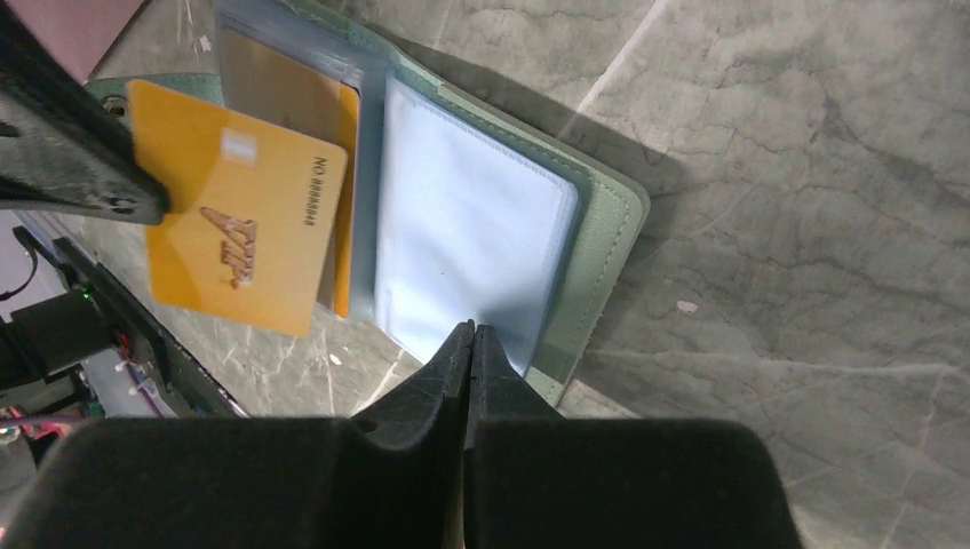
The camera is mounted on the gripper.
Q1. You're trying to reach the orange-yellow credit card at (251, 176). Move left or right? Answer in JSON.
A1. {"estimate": "left"}

